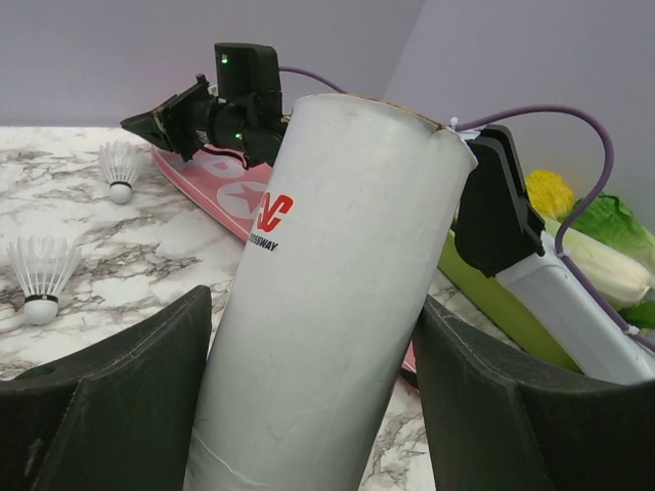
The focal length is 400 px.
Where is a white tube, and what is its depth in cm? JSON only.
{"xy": [340, 260], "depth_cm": 10.7}
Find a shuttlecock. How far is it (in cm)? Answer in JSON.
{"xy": [44, 263], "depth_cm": 38.0}
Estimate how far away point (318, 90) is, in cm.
87.5
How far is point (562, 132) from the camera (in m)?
0.717
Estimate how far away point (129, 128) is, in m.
0.546
